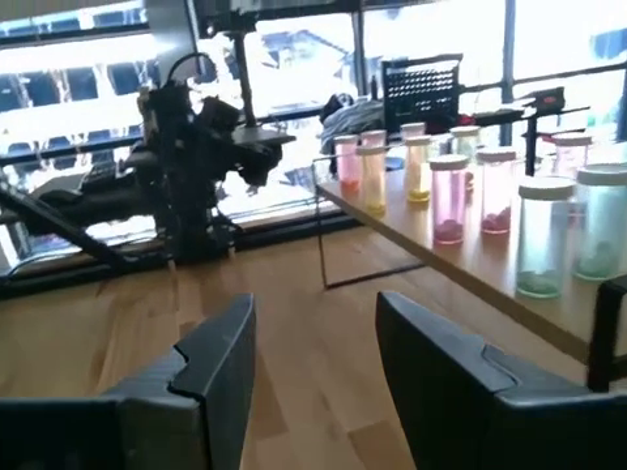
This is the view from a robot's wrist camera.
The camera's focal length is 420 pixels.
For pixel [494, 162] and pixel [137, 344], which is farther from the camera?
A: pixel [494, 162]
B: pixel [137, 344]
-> B
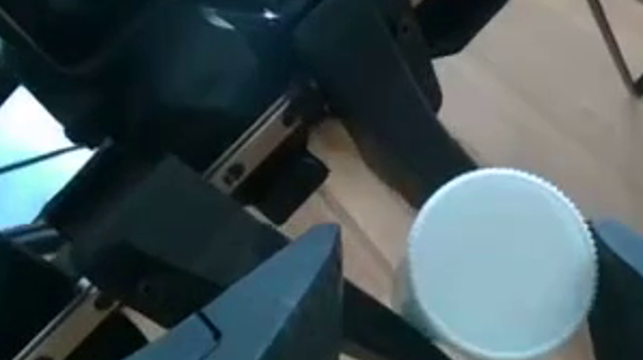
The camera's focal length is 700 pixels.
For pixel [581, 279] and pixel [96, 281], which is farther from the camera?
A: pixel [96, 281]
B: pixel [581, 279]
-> A
